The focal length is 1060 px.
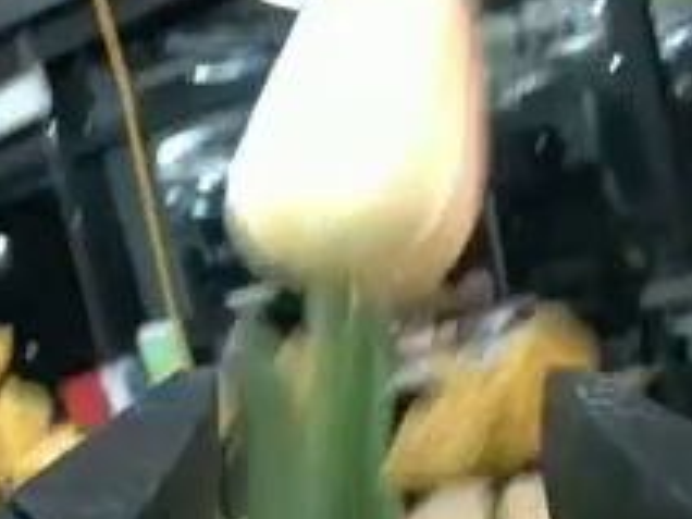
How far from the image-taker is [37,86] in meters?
3.635

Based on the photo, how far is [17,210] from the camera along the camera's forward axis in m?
3.741

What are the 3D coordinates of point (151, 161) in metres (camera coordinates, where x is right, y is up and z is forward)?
(-0.677, 0.340, 3.606)

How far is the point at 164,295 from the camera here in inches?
144.07

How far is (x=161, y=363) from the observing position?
2375mm

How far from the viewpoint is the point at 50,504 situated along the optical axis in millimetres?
73

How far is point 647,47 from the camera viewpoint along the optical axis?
113.3 cm

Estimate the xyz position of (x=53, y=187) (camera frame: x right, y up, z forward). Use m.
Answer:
(-1.044, 0.256, 3.682)

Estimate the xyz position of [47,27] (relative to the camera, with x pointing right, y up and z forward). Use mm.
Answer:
(-1042, 806, 3580)

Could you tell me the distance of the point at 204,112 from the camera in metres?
3.547

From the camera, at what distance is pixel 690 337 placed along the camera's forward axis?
1115mm

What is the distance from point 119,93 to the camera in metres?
3.578
